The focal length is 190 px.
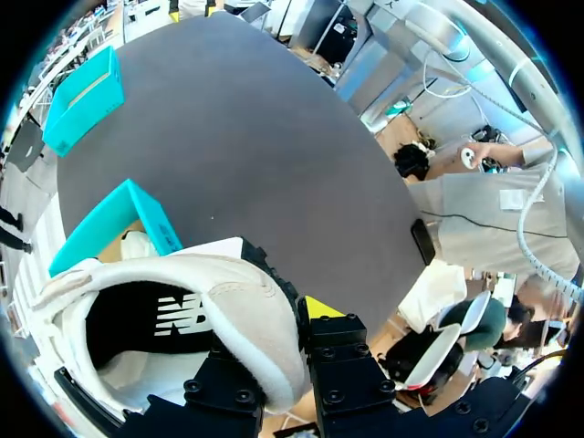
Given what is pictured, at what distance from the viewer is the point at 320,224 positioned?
451 mm

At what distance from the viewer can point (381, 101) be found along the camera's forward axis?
0.75 m

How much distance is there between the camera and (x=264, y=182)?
42.9cm

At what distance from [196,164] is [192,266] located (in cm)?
38.9

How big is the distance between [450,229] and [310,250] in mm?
548

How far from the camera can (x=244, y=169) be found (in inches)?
16.56

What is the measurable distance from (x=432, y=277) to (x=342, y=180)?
3.598 feet

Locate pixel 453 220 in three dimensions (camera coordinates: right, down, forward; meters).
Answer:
(0.599, -0.012, 0.519)

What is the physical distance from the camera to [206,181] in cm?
39.2

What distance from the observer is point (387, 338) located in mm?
1307

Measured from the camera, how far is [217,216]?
0.39 metres

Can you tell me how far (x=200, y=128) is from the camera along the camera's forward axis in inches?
15.97

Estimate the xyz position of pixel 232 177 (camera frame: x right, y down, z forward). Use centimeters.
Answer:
(-13.0, -10.3, 41.0)

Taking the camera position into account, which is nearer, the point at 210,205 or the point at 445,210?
the point at 210,205

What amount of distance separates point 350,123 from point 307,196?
0.32 m

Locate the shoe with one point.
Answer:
(182, 318)

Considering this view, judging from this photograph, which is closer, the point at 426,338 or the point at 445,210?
the point at 445,210

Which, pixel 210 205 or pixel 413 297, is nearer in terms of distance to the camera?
pixel 210 205
